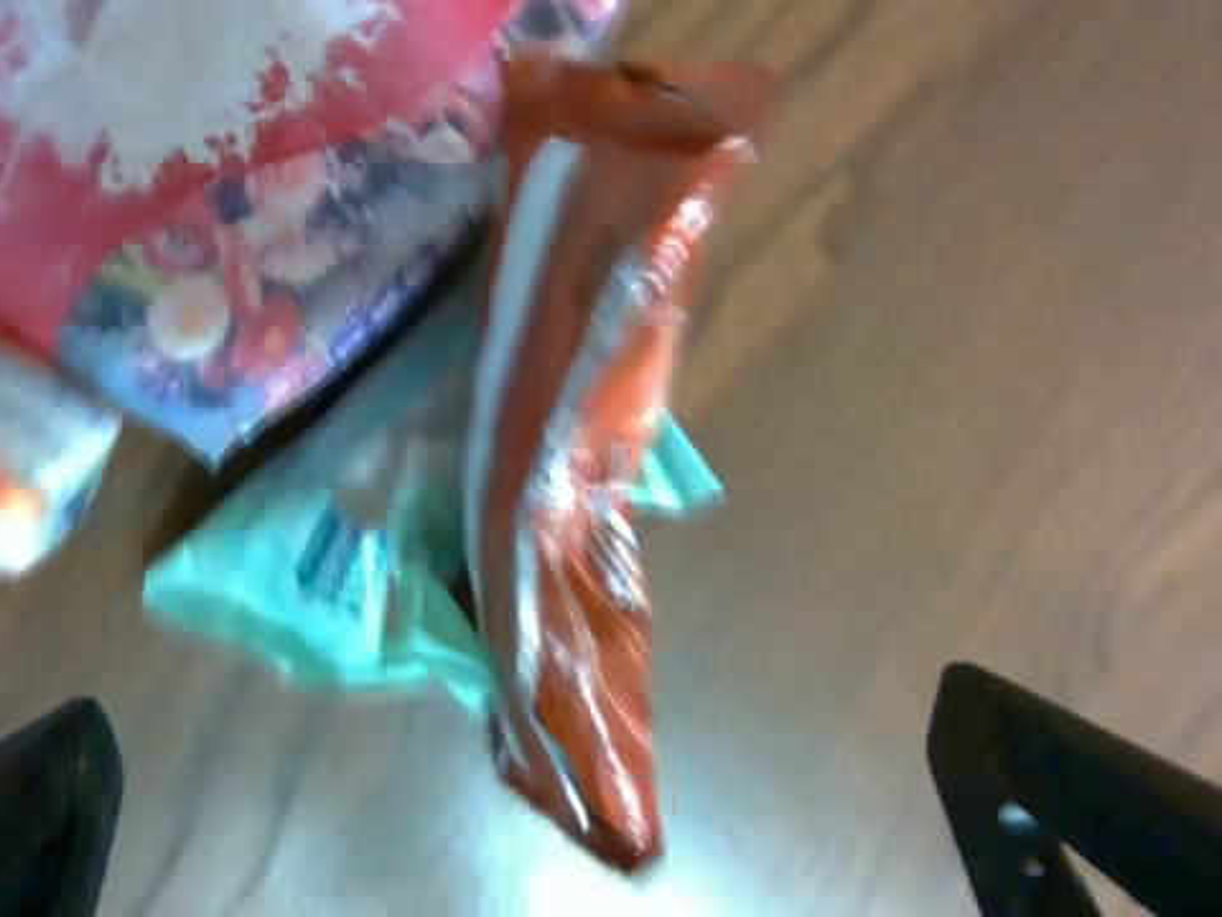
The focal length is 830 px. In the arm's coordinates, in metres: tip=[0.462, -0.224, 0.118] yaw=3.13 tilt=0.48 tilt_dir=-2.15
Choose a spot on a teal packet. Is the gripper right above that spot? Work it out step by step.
Teal packet: at (332, 574)
Spot straight below the gripper: (403, 619)
Gap right in the image ≈ -0.014 m
Gap up in the image ≈ 0.010 m
Image right, in the arm's axes = (cos(yaw), sin(yaw)) = (cos(3.13), sin(3.13)) = (-1.000, 0.012)
Image up, in the arm's axes = (-sin(yaw), cos(yaw)) = (-0.012, -1.000)
Move = gap right * image right + gap up * image up = -0.014 * (-1.000, 0.012) + 0.010 * (-0.012, -1.000) = (0.014, -0.010) m
New position = tip + move = (0.462, -0.224) + (0.014, -0.010) = (0.476, -0.234) m
Distance to move = sqrt(0.014^2 + (-0.010)^2) = 0.017 m
Lined up (within 0.02 m)? 0.017 < 0.02, so yes
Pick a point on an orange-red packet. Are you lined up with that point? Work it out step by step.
Orange-red packet: at (571, 510)
Spot straight below the gripper: (403, 619)
Gap right in the image ≈ 0.028 m
Gap up in the image ≈ 0.023 m
Image right, in the arm's axes = (cos(yaw), sin(yaw)) = (cos(3.13), sin(3.13)) = (-1.000, 0.012)
Image up, in the arm's axes = (-sin(yaw), cos(yaw)) = (-0.012, -1.000)
Move = gap right * image right + gap up * image up = 0.028 * (-1.000, 0.012) + 0.023 * (-0.012, -1.000) = (-0.028, -0.023) m
New position = tip + move = (0.462, -0.224) + (-0.028, -0.023) = (0.434, -0.247) m
Distance to move = sqrt((-0.028)^2 + (-0.023)^2) = 0.036 m
Lined up (within 0.02 m)? 0.036 >= 0.02, so no
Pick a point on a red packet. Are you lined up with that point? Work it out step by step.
Red packet: at (179, 154)
Spot straight below the gripper: (403, 619)
Gap right in the image ≈ -0.040 m
Gap up in the image ≈ 0.084 m
Image right, in the arm's axes = (cos(yaw), sin(yaw)) = (cos(3.13), sin(3.13)) = (-1.000, 0.012)
Image up, in the arm's axes = (-sin(yaw), cos(yaw)) = (-0.012, -1.000)
Move = gap right * image right + gap up * image up = -0.040 * (-1.000, 0.012) + 0.084 * (-0.012, -1.000) = (0.039, -0.084) m
New position = tip + move = (0.462, -0.224) + (0.039, -0.084) = (0.501, -0.308) m
Distance to move = sqrt(0.039^2 + (-0.084)^2) = 0.093 m
Lined up (within 0.02 m)? 0.093 >= 0.02, so no
